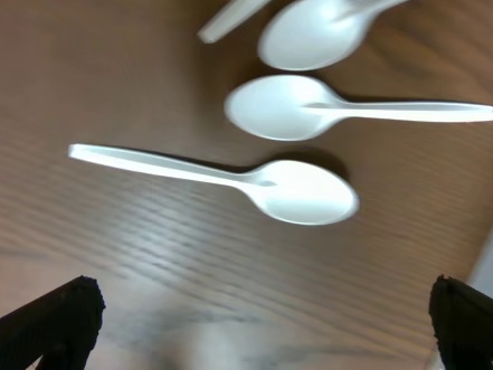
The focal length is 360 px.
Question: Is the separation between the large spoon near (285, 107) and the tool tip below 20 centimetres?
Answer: yes

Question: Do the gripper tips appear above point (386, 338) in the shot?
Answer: yes

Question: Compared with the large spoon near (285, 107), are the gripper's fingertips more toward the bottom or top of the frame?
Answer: bottom

